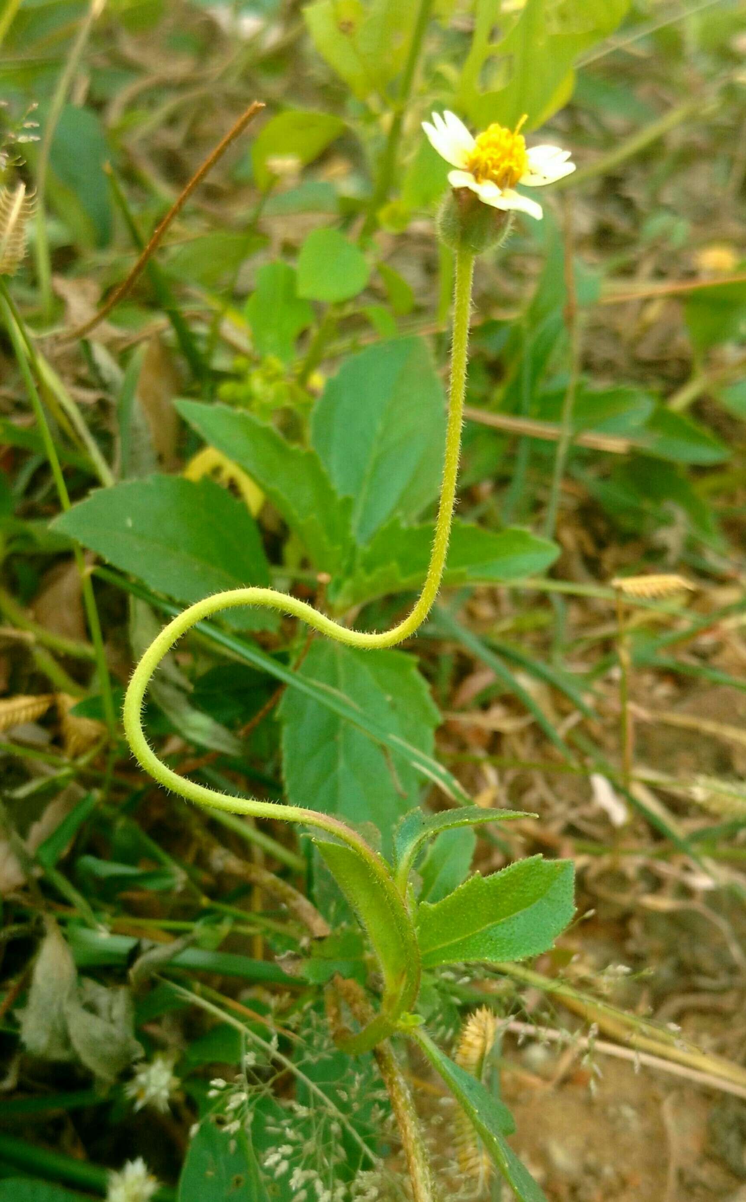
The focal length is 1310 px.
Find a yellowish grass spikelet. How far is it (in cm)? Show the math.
Position in the image: (473, 1064)
Edges: (473, 1193), (481, 1006)
Size in pixels = sqrt((481 - 473)^2 + (1193 - 1006)^2) = 187 px
Real size: about 1.9 cm
Depth = focal length * real size / size in pixels = 1310 * 1.9 / 187 = 13.3 cm
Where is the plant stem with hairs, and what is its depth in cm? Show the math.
Position in the image: (347, 637)
Edges: (347, 1048), (462, 248)
Size in pixels = sqrt((462 - 347)^2 + (1048 - 248)^2) = 808 px
Real size: about 7.2 cm
Depth = focal length * real size / size in pixels = 1310 * 7.2 / 808 = 11.7 cm
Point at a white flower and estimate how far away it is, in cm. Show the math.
Position in the image: (496, 161)
Edges: (422, 126), (553, 183)
Size in pixels = sqrt((553 - 422)^2 + (183 - 126)^2) = 143 px
Real size: about 1.4 cm
Depth = focal length * real size / size in pixels = 1310 * 1.4 / 143 = 12.8 cm
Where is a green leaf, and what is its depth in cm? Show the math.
Position in the image: (311, 691)
Edges: (102, 568), (466, 796)
Size in pixels = sqrt((466 - 102)^2 + (796 - 568)^2) = 430 px
Real size: about 4.9 cm
Depth = focal length * real size / size in pixels = 1310 * 4.9 / 430 = 14.9 cm
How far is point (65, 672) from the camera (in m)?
0.165
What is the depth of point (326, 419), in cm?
17.1
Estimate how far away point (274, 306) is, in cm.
18.0
